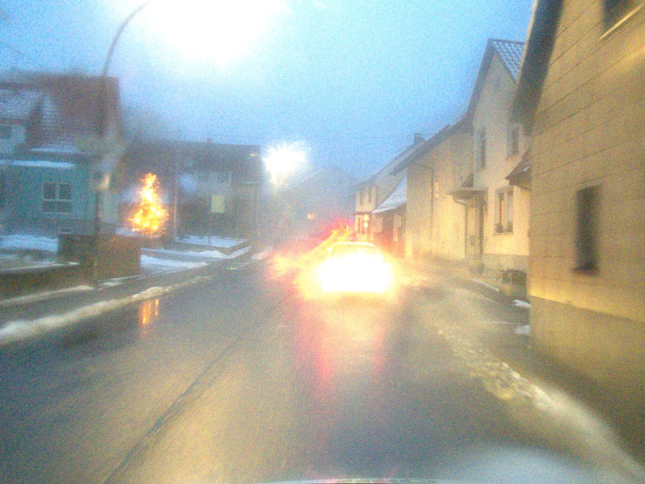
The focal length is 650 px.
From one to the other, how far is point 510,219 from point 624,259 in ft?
61.0

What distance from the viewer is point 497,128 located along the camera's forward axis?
2560 centimetres

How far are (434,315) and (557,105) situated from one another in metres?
5.98

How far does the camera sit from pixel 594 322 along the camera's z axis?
6815 millimetres

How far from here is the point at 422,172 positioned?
40723 mm

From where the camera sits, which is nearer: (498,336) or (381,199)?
(498,336)

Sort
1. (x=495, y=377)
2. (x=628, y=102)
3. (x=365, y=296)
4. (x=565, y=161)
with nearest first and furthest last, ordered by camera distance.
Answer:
(x=628, y=102) → (x=495, y=377) → (x=565, y=161) → (x=365, y=296)

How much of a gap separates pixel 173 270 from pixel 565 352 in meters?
20.1

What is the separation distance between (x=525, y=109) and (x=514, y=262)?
14737mm

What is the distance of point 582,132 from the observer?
7.14m

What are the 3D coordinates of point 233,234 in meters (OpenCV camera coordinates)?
(-7.83, -0.67, 57.57)

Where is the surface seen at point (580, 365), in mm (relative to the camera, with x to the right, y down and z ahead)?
(2925, 1335, 7257)

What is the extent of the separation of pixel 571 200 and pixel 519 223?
52.0 ft

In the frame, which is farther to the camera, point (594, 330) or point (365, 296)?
point (365, 296)

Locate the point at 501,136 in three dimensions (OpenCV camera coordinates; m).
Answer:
(6.96, -3.90, 24.98)

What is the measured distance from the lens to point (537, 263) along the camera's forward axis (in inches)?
345

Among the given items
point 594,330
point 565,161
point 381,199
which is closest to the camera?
point 594,330

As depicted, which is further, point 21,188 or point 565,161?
point 21,188

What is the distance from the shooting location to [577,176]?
7321 millimetres

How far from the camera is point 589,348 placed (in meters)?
6.94

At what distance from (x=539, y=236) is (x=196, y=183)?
58613mm

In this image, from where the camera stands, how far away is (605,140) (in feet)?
21.4

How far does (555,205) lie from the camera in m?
8.05
